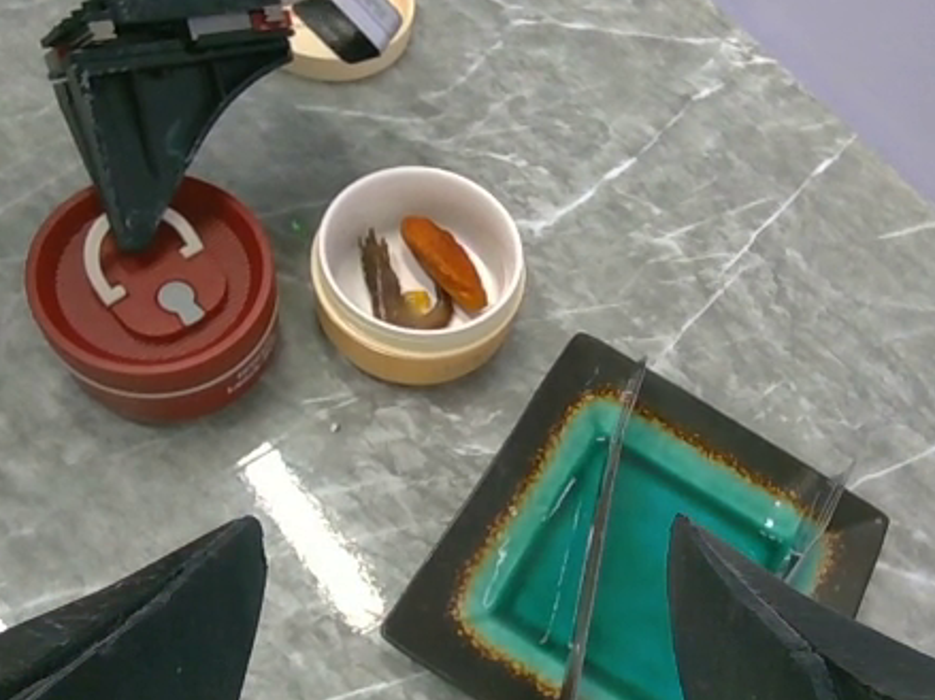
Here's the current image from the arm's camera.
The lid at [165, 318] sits 30.0 cm from the gripper's fingertips.
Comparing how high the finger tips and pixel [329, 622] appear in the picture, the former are higher.
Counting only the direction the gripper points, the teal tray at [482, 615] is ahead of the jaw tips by 11.5 cm.
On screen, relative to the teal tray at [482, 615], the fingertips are higher.
